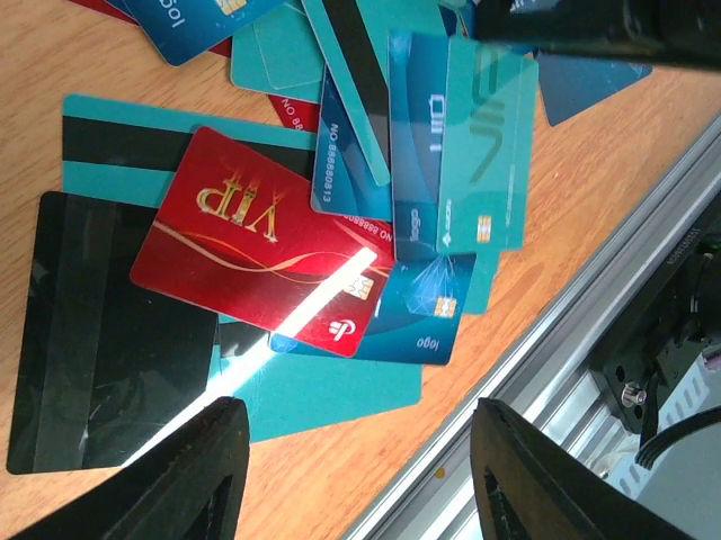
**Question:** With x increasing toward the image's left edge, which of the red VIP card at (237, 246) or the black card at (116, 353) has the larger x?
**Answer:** The black card

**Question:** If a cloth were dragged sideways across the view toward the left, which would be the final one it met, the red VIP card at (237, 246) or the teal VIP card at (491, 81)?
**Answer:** The red VIP card

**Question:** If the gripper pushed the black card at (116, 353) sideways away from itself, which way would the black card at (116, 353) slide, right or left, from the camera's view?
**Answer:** Left

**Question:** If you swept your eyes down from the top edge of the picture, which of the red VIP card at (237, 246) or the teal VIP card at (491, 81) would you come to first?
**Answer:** The teal VIP card

